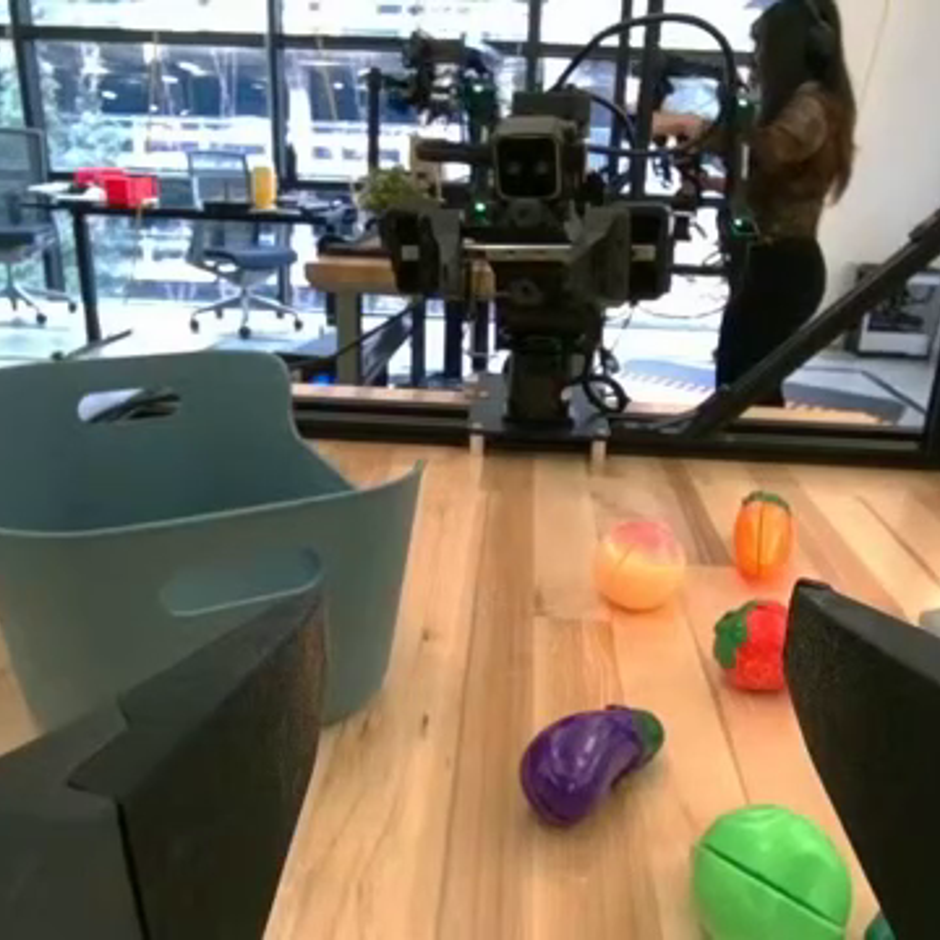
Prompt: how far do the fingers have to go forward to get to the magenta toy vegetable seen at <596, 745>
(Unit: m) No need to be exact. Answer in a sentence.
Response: Ignoring sideways offset, the magenta toy vegetable seen at <596, 745> is ahead of the fingertips along the tool axis by 0.18 meters.

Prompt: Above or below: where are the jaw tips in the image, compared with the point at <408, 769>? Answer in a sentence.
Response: In the image, the jaw tips are above the point at <408, 769>.

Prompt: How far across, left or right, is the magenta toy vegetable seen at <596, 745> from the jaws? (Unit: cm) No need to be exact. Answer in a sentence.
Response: Lining my fingers up with the magenta toy vegetable seen at <596, 745> takes a sideways move of 4 centimeters to the right.

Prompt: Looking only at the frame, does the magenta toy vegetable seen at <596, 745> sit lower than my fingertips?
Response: Yes.

